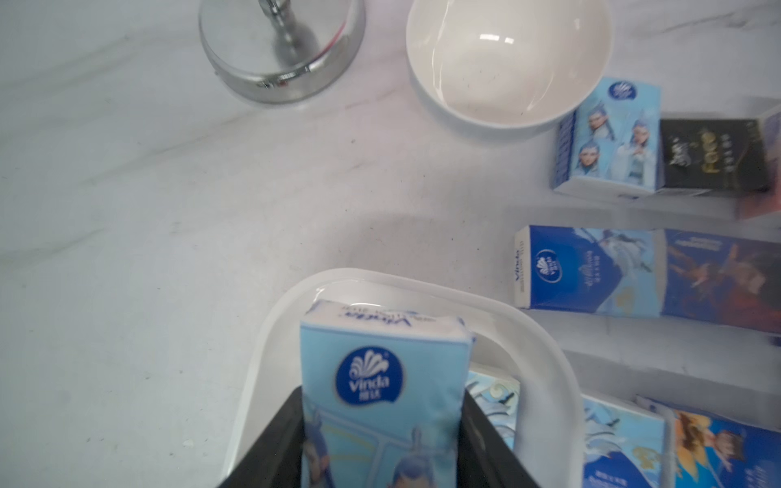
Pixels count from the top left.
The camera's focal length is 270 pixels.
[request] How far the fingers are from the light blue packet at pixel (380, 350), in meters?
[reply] 0.035
